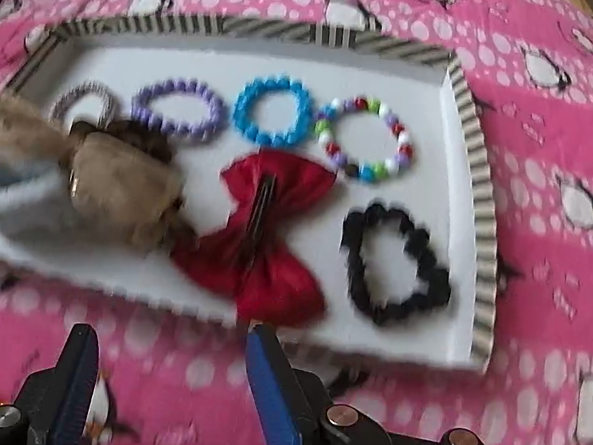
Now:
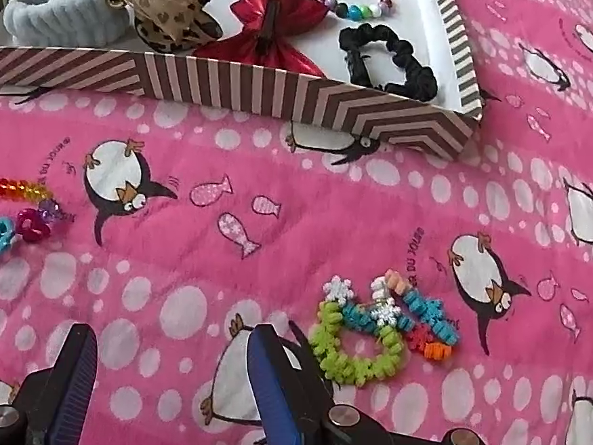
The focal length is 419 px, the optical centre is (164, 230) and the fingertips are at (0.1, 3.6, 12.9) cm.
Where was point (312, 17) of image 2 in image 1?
[312, 196]
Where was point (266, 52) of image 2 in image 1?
[250, 266]
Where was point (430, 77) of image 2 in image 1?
[443, 281]
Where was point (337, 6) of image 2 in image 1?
[347, 166]
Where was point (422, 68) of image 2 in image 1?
[436, 269]
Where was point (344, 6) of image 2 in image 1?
[355, 166]
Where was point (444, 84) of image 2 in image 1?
[460, 281]
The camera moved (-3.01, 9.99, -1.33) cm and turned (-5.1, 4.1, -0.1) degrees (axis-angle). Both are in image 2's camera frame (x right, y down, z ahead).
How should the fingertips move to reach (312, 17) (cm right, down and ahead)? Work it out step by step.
Match in image 1: (312, 196)
Lens distortion: too large to triangulate
Depth by eye ≈ 23.8 cm
Right of the camera ≈ 9.7 cm
Down from the camera ≈ -14.0 cm
From the fingertips = (right, down, depth) − fingertips = (9.7, -14.0, 23.8) − (0.1, 3.6, 12.9) = (9.6, -17.6, 10.9) cm
Would the fingertips close on that exact spot? no
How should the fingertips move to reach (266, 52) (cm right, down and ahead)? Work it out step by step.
Match in image 1: (250, 266)
Lens distortion: too large to triangulate
Depth by eye ≈ 21.9 cm
Right of the camera ≈ 5.8 cm
Down from the camera ≈ -10.2 cm
From the fingertips = (right, down, depth) − fingertips = (5.8, -10.2, 21.9) − (0.1, 3.6, 12.9) = (5.7, -13.8, 9.0) cm
Would the fingertips close on that exact spot? no
